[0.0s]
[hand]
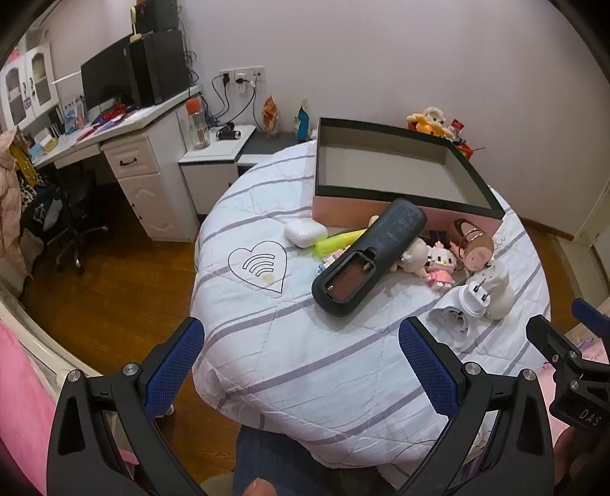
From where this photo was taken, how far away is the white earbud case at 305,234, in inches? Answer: 10.2 inches
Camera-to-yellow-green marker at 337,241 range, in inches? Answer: 10.1 inches
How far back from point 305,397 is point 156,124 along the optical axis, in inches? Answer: 22.6 inches
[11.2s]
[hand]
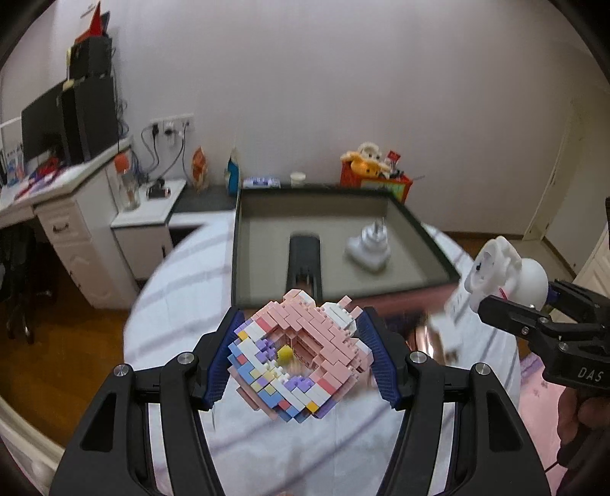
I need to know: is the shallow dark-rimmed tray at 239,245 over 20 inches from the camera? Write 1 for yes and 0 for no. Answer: 0
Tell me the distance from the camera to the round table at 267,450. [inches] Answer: 5.8 inches
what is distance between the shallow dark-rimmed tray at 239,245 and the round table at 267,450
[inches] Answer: 8.9 inches
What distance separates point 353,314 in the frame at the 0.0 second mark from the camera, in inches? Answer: 8.5 inches
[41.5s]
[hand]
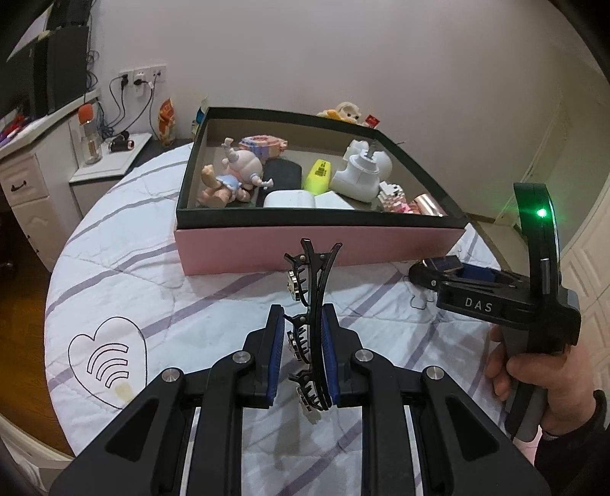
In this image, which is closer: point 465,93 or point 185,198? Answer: Point 185,198
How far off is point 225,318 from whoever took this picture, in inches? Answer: 5.7 inches
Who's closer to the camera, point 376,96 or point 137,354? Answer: Point 137,354
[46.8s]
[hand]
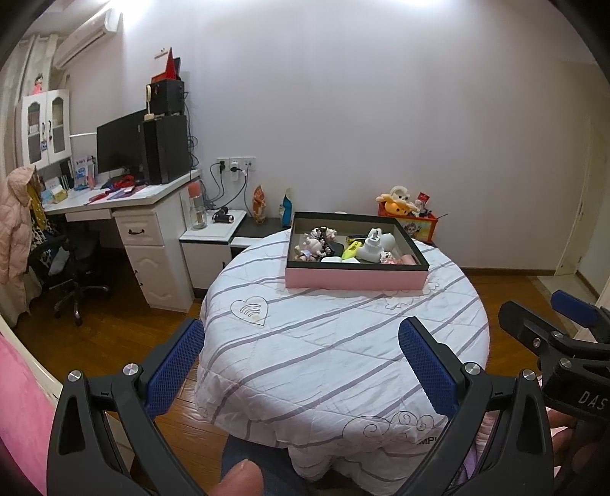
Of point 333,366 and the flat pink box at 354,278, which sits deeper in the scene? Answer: The flat pink box at 354,278
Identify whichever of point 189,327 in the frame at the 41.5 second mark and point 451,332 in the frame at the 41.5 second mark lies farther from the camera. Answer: Point 451,332 in the frame at the 41.5 second mark
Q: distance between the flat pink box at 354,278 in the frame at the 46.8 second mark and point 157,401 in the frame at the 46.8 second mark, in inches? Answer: 15.6 inches
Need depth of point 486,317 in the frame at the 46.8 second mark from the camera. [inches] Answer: 13.9 inches
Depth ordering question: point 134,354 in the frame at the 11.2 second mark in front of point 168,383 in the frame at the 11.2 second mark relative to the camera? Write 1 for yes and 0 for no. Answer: 0
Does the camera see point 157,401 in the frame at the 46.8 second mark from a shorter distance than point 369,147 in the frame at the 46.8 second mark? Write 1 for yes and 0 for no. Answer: 1
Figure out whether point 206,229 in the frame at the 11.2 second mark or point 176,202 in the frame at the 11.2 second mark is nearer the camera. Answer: Point 206,229 in the frame at the 11.2 second mark
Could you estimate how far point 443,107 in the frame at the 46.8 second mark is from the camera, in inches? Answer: 41.5 inches
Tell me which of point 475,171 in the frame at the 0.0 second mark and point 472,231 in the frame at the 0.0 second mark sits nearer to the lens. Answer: Point 472,231 in the frame at the 0.0 second mark
